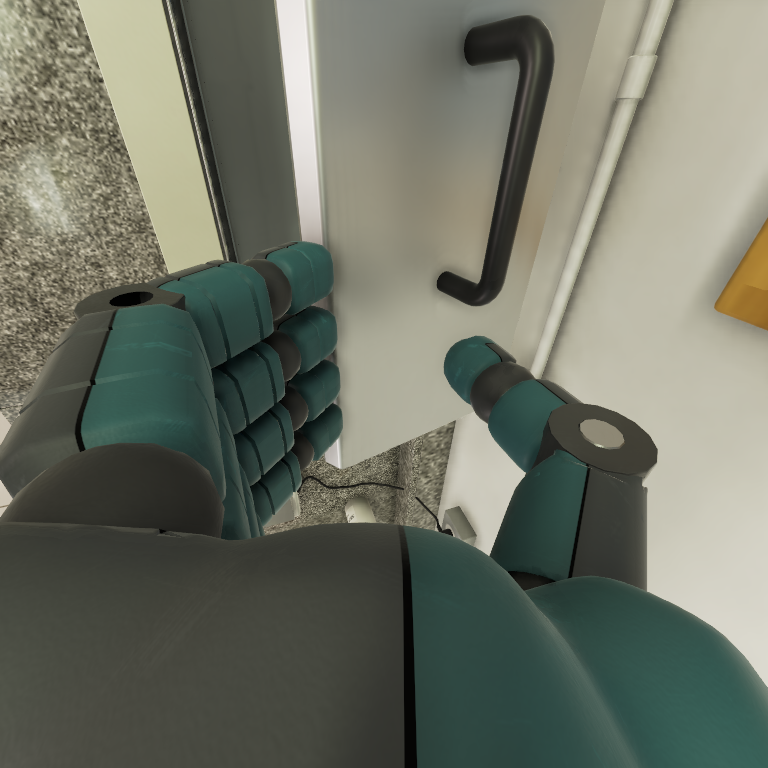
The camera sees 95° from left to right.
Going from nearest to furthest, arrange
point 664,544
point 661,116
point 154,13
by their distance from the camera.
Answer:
1. point 154,13
2. point 661,116
3. point 664,544

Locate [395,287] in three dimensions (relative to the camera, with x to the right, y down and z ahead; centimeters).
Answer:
(0.6, -5.2, 18.8)

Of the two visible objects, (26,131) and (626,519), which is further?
(26,131)

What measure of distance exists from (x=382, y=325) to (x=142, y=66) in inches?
9.66

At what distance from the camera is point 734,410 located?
299 mm

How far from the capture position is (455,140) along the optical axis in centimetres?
16.3

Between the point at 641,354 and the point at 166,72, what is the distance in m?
0.476

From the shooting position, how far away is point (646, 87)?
316 mm

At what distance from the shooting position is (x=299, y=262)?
128 millimetres

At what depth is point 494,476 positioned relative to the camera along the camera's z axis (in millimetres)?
681

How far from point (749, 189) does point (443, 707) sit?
40.5cm

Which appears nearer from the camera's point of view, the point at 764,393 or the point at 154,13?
the point at 154,13

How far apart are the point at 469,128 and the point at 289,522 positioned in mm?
952

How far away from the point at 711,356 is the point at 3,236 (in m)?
0.782

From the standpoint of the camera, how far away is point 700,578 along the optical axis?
0.350m

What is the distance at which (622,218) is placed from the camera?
1.183 ft

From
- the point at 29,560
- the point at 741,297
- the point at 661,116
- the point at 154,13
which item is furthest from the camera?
the point at 661,116

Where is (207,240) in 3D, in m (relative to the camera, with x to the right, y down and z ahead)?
(-0.154, -0.125, 0.304)

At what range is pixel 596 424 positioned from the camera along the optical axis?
11.3cm

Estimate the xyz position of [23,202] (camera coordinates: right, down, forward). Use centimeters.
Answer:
(-43.1, -21.7, 41.8)

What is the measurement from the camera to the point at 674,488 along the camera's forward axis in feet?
1.176

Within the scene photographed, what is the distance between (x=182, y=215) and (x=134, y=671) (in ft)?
1.119

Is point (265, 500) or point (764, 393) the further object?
point (764, 393)
